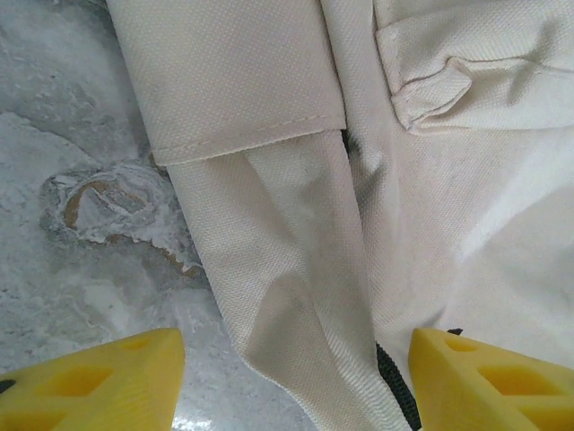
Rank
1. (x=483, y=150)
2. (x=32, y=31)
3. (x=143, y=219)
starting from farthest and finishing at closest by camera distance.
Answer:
(x=483, y=150) > (x=143, y=219) > (x=32, y=31)

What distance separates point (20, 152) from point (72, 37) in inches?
1.23

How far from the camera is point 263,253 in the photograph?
0.344 ft

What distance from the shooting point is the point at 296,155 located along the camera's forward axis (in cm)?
10.0

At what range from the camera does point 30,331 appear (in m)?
0.092

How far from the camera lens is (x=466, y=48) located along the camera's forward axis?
0.120 meters

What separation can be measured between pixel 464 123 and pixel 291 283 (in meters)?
0.091

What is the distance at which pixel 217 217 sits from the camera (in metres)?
0.101

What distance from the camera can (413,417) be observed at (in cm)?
10.2

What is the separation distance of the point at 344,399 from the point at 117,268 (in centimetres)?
7.8

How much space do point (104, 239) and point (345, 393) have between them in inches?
3.30

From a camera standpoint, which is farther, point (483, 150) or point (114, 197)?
point (483, 150)

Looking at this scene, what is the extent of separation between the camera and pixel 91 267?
9.8cm

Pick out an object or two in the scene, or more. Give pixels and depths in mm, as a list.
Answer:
- bag [270,90]: 94 mm

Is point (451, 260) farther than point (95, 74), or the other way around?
point (451, 260)

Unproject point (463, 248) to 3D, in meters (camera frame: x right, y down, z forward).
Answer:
(0.078, 0.015, 0.159)

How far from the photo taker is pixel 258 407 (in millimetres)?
138

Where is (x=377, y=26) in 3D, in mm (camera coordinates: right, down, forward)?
(29, -65, 119)
